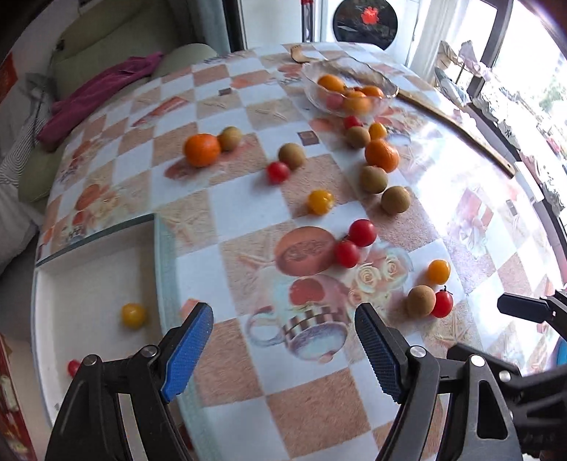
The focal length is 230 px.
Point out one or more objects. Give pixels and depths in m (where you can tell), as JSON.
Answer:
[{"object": "white tray", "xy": [51, 285]}, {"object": "sofa", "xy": [110, 43]}, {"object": "yellow tomato", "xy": [133, 315], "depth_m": 0.137}]

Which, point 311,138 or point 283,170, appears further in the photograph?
point 311,138

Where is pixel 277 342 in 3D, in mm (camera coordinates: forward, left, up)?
(149, 4, -80)

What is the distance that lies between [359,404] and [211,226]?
0.19 m

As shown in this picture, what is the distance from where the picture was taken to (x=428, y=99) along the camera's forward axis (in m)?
0.30

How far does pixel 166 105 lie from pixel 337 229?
33.8cm

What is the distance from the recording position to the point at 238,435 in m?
0.11

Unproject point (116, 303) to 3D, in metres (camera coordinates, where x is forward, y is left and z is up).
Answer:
(0.157, 0.153, -0.063)

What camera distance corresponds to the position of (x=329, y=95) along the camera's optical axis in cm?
22.0

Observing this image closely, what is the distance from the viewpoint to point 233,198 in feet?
0.67

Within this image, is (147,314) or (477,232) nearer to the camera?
(147,314)

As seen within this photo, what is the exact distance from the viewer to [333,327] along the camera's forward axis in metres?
0.15

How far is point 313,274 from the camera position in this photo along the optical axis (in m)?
0.17

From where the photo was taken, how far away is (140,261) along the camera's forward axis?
176mm

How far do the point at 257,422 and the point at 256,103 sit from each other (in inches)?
13.89

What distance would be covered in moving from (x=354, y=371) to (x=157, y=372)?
0.443ft

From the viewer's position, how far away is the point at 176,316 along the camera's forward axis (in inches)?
5.80

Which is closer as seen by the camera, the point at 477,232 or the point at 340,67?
the point at 477,232
